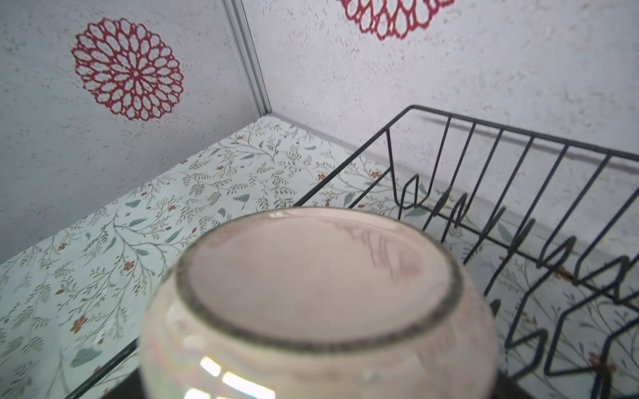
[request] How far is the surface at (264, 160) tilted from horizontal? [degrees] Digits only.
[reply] 0
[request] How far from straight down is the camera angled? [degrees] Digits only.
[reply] 45
